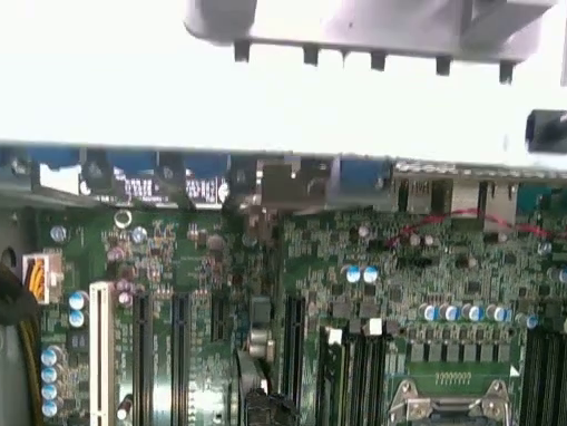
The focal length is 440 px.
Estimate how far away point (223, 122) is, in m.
0.084
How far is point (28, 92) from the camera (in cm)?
8.0
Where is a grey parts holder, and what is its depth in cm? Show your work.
Pixel: (469, 30)
Edge pixels: (189, 31), (539, 31)
Apparent span = 539 - 189 = 350 px
Actual span: about 20.5 cm
Distance = focal length * actual span / apparent span = 440 * 20.5 / 350 = 25.8 cm
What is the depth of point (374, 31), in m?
0.248
